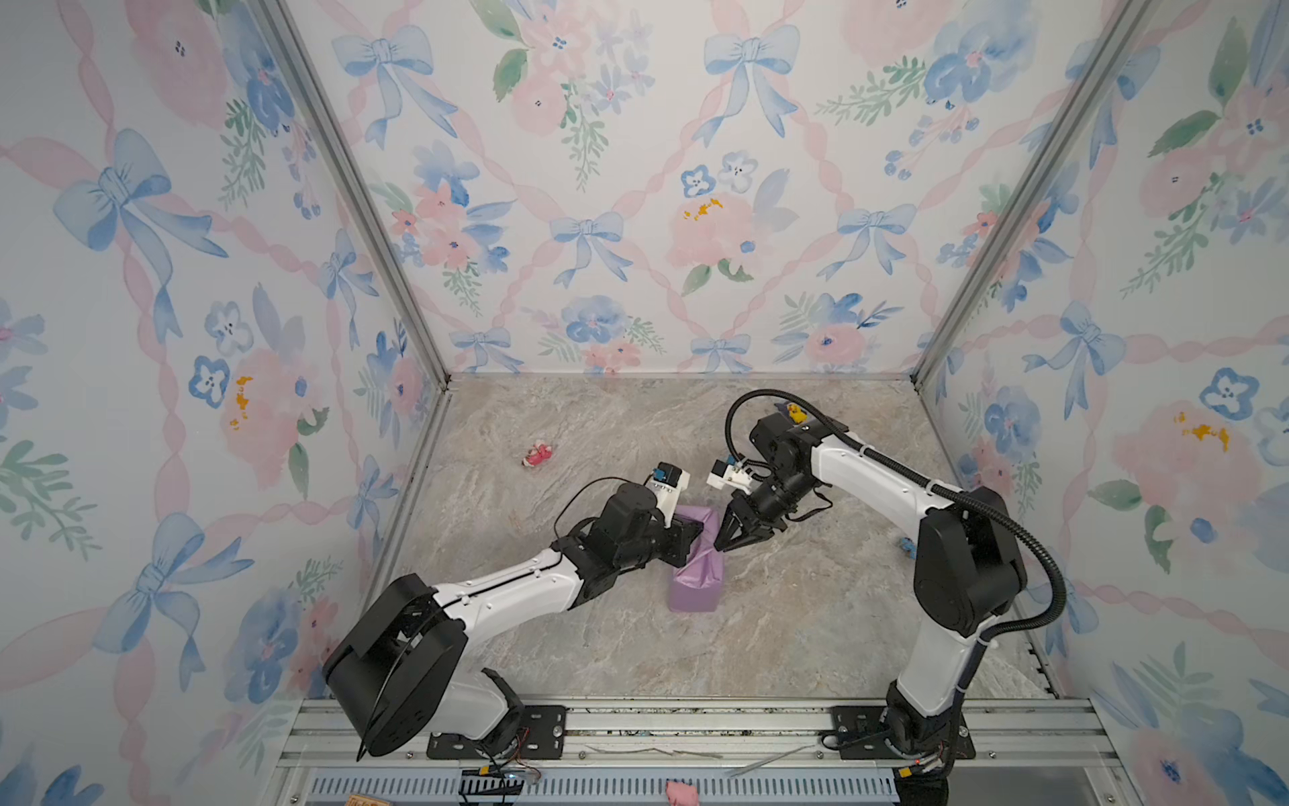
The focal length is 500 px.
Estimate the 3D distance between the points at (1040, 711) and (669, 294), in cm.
100.0
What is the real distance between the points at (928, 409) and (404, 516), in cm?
123.8
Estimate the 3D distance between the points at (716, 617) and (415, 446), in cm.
78.4
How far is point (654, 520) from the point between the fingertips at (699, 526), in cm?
10.9
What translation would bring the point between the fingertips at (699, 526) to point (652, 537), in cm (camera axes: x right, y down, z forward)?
-7.8, -0.4, -10.9
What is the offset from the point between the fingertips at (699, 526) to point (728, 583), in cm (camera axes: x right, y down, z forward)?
6.0, 11.9, 7.8
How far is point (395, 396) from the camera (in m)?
1.092
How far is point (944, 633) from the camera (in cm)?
54.5
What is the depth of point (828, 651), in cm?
83.9
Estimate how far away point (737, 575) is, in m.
0.920
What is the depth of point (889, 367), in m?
1.288
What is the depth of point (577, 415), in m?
1.172
